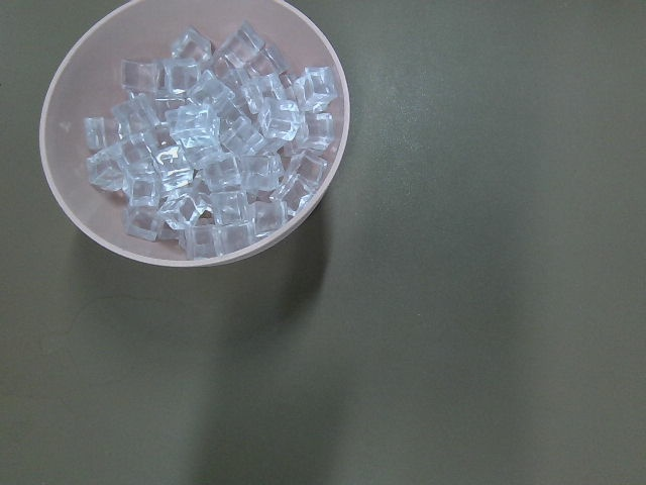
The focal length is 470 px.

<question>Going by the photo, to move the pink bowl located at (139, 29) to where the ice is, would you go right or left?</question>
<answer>Right</answer>
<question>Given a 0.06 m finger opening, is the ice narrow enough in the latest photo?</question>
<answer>Yes</answer>
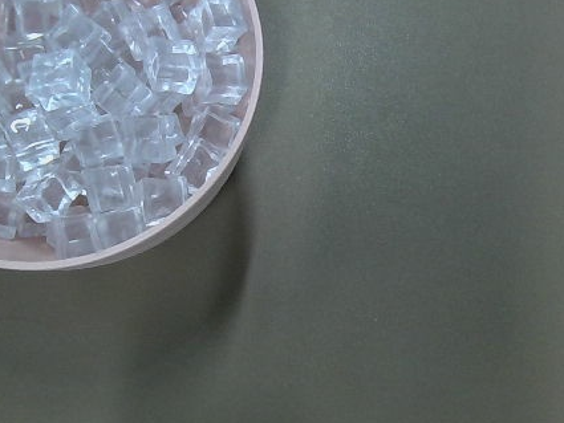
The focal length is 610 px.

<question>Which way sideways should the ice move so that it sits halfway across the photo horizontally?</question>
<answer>Right</answer>
